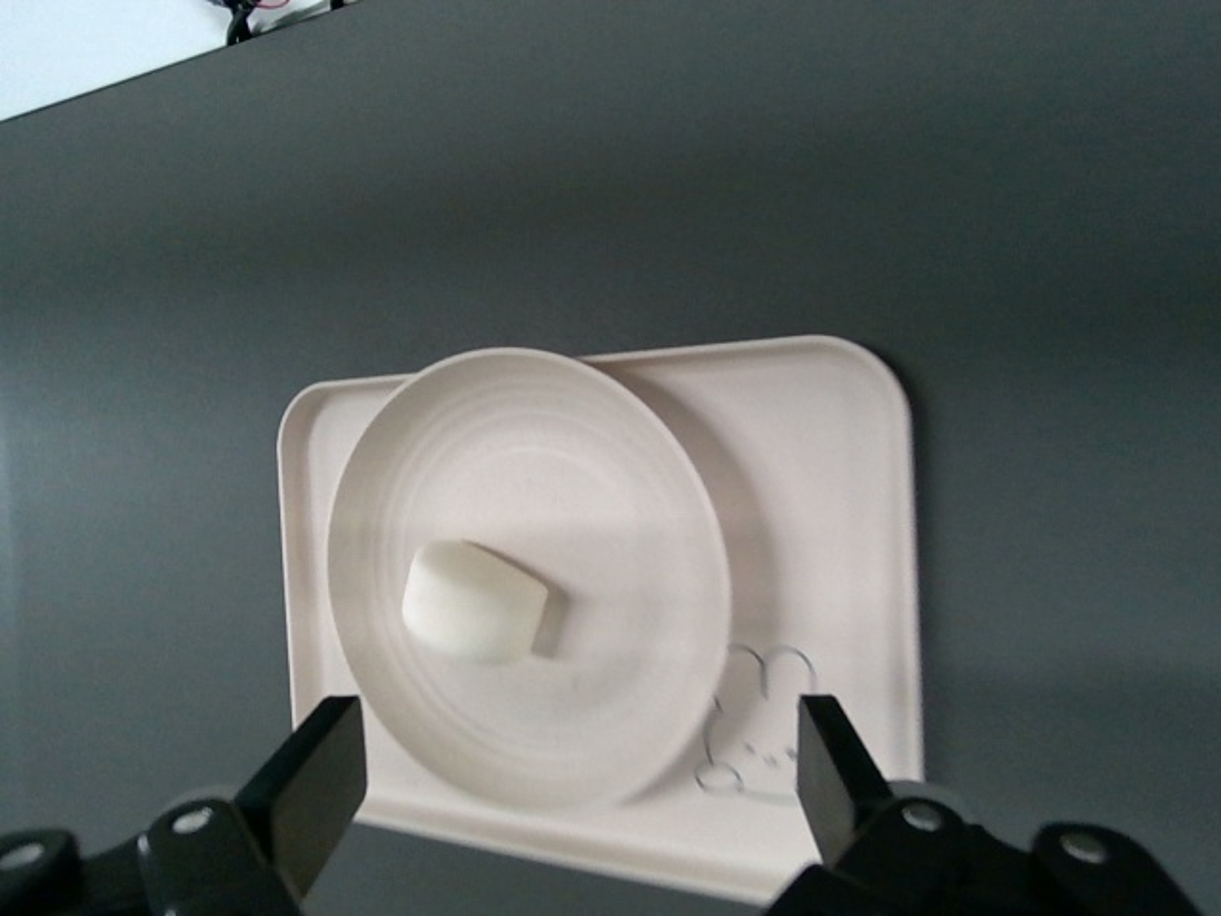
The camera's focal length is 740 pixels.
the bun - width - 6 cm.
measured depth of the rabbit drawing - 29 cm.
